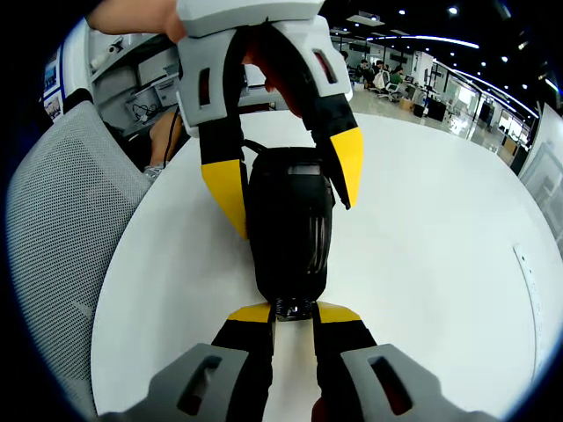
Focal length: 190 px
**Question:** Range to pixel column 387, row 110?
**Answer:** approx. 117.1 inches

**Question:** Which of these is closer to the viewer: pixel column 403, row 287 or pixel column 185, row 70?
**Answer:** pixel column 185, row 70

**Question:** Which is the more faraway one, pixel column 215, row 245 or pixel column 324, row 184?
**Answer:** pixel column 215, row 245

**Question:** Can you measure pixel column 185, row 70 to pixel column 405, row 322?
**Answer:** approx. 8.7 inches

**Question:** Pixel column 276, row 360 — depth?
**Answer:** approx. 3.8 inches

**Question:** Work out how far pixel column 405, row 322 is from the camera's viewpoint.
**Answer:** approx. 4.1 inches

